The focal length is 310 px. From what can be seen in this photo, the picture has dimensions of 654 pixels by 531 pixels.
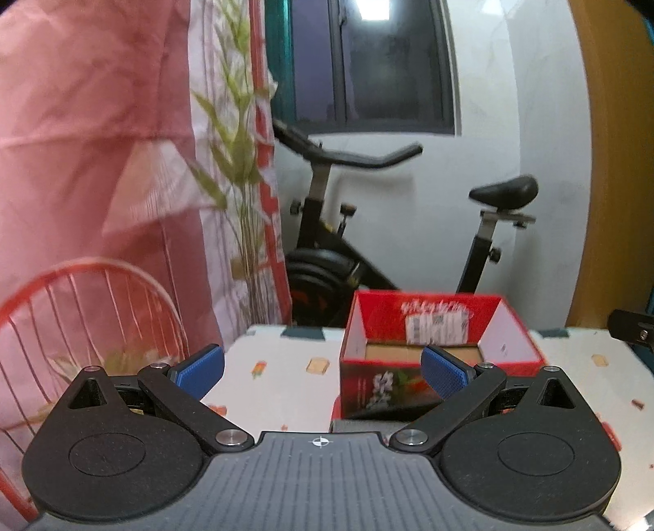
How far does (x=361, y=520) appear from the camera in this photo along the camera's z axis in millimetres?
37

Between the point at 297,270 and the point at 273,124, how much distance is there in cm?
49.6

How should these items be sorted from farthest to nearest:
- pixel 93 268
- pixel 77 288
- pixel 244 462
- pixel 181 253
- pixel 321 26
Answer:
pixel 321 26 > pixel 181 253 > pixel 93 268 > pixel 77 288 > pixel 244 462

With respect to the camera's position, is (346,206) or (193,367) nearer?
(193,367)

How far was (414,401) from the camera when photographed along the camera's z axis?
1.281 ft

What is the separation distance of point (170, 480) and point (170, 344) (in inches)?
17.96

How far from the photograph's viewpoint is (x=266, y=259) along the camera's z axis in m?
0.809

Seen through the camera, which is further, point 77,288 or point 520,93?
point 520,93

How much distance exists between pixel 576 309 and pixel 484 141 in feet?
2.450

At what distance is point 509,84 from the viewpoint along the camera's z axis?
2.925 ft

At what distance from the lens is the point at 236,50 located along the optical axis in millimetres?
550

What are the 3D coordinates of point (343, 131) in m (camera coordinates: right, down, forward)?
(0.091, -0.612, 1.212)

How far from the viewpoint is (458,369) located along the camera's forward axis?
9.9 centimetres

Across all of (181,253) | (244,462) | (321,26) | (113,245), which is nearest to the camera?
(244,462)

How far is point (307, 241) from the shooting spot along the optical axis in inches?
40.63

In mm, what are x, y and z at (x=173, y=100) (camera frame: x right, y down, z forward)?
(-241, -282, 393)

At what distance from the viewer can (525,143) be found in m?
0.931

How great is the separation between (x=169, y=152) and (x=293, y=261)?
2.226ft

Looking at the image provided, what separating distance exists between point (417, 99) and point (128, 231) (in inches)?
49.87

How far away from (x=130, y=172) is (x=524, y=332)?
2.089 ft

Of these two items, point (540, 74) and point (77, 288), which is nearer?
point (77, 288)

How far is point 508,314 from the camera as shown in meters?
0.485

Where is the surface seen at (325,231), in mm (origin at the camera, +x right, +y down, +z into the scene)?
(10, -141, 1005)
